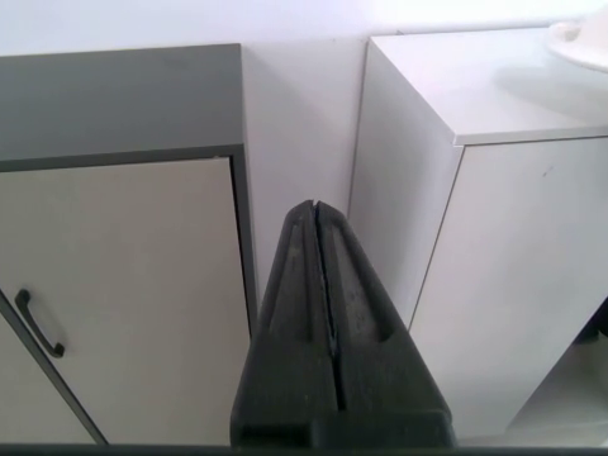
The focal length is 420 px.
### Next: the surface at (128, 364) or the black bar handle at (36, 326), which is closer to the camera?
The black bar handle at (36, 326).

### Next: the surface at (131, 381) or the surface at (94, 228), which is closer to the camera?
The surface at (94, 228).

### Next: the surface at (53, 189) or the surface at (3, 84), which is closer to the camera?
The surface at (53, 189).

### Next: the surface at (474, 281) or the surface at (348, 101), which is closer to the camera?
The surface at (474, 281).

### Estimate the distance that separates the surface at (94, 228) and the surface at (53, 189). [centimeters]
5.0 centimetres.

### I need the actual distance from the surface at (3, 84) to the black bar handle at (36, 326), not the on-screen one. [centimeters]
28.1 centimetres.

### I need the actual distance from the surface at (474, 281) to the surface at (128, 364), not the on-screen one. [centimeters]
43.8 centimetres.

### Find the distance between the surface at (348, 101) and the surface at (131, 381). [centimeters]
50.9 centimetres.

